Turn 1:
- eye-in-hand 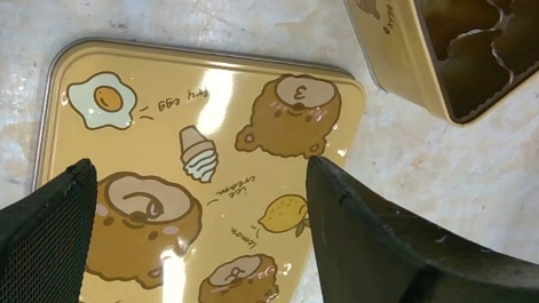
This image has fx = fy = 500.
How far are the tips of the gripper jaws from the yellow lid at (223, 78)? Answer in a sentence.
The distance separating the yellow lid at (223, 78) from the fingertips is 11.3 cm.
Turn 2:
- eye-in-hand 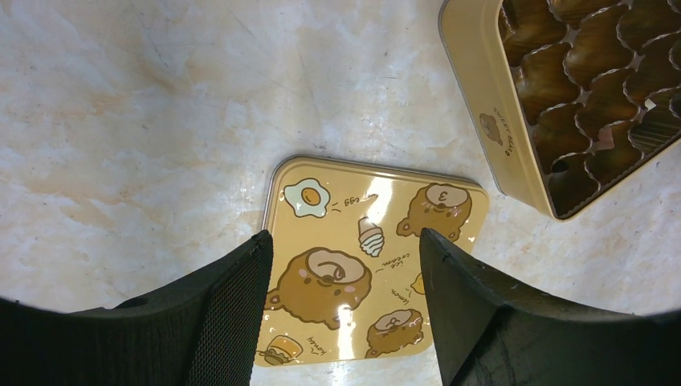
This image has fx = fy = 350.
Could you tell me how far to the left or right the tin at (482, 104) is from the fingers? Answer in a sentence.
To be in line with the tin at (482, 104), the fingertips should slide 9.7 cm right.
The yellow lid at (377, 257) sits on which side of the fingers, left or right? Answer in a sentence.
To reach the yellow lid at (377, 257), the hand has to go right.
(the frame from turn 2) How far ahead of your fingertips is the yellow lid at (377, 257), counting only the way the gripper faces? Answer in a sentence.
Projected onto the approach axis, the distance from the fingertips to the yellow lid at (377, 257) comes to 6.1 cm.
